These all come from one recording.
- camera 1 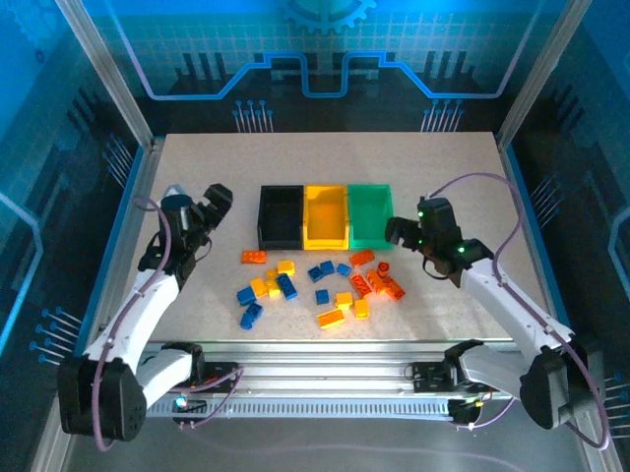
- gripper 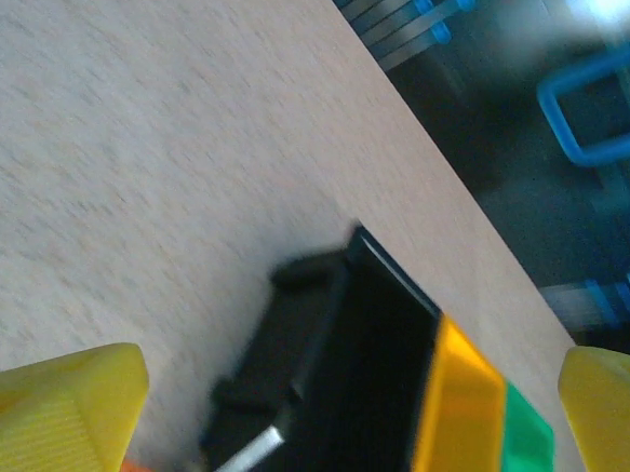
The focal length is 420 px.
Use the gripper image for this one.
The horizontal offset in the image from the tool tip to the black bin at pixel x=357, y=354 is 5 mm right.
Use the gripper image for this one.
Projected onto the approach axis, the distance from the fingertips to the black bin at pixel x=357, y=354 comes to 200 mm.
